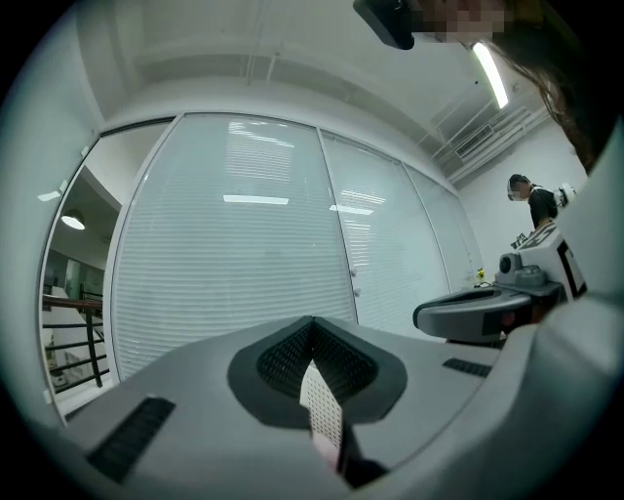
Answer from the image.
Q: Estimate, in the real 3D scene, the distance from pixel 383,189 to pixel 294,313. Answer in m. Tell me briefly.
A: Somewhere around 1.131 m.
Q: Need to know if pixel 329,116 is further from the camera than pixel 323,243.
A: Yes
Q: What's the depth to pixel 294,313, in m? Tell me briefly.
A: Somewhere near 0.568 m.
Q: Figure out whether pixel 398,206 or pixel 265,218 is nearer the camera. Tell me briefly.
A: Pixel 265,218 is the nearer one.
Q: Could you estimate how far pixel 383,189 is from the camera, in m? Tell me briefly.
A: Close to 1.096 m.
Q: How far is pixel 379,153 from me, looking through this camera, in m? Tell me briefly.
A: About 1.341 m.
